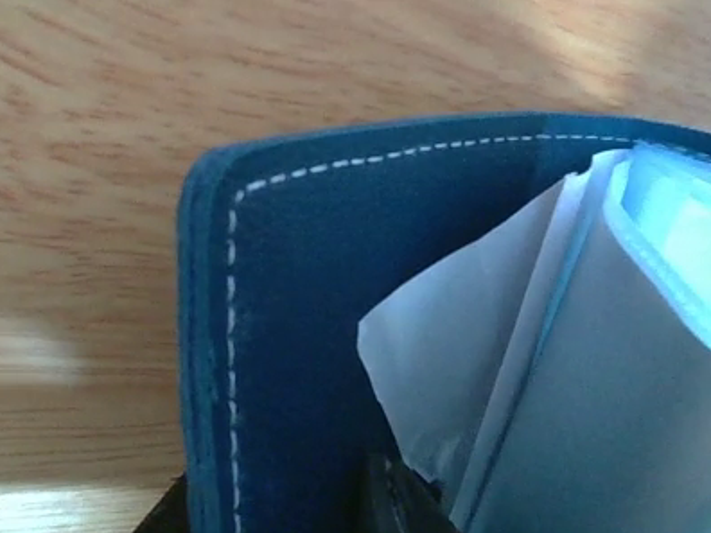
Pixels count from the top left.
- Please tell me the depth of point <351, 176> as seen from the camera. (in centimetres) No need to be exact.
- 8 centimetres
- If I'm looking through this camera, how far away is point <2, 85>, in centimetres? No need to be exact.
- 6 centimetres
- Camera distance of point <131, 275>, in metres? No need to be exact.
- 0.08 metres
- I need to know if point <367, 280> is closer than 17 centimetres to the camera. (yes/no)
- yes
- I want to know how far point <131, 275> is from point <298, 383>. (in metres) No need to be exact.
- 0.02 metres
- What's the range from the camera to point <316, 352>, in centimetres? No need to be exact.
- 8 centimetres
